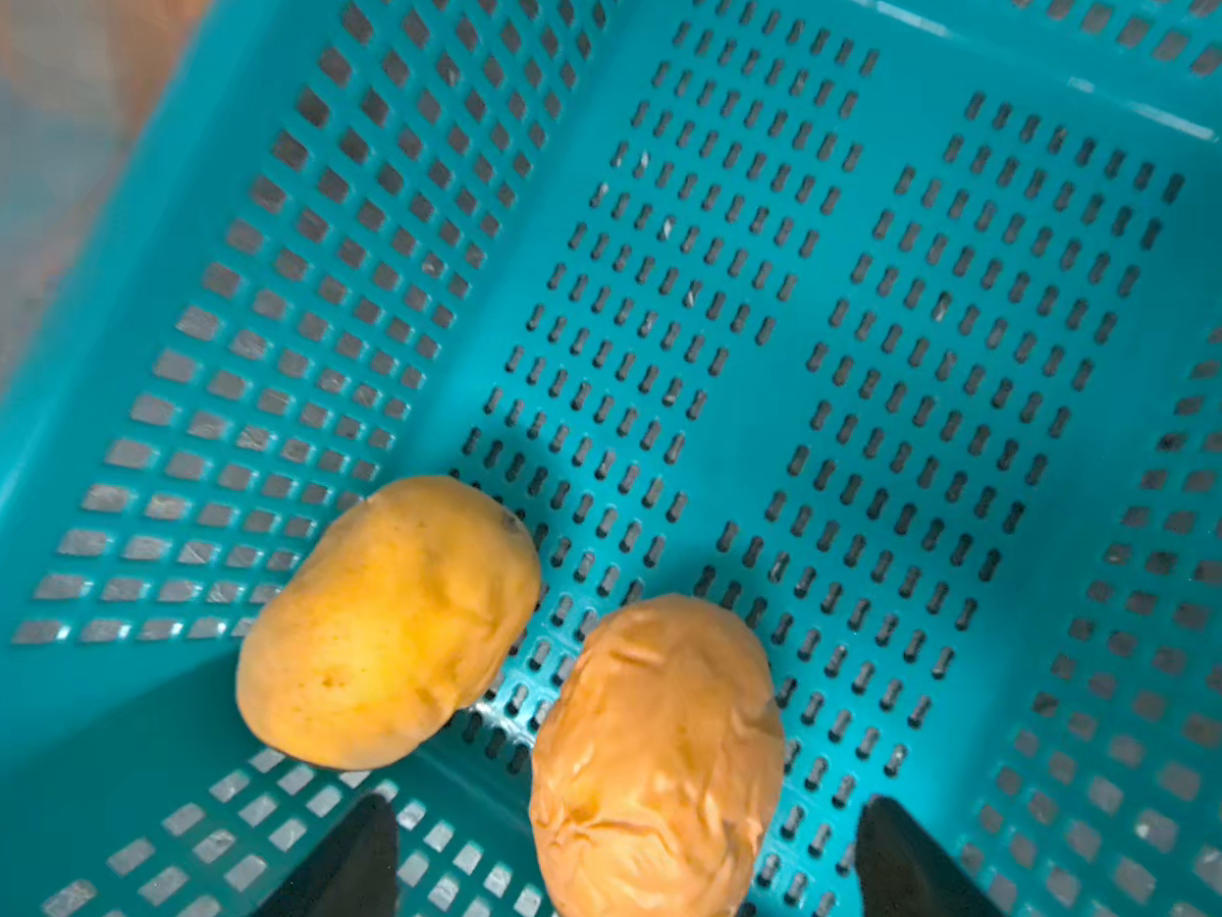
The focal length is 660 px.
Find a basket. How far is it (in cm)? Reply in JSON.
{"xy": [981, 257], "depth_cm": 20.4}
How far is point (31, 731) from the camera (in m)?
0.149
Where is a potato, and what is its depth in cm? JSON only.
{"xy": [398, 617], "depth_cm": 16.7}
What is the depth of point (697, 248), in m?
0.219
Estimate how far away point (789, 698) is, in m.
0.202
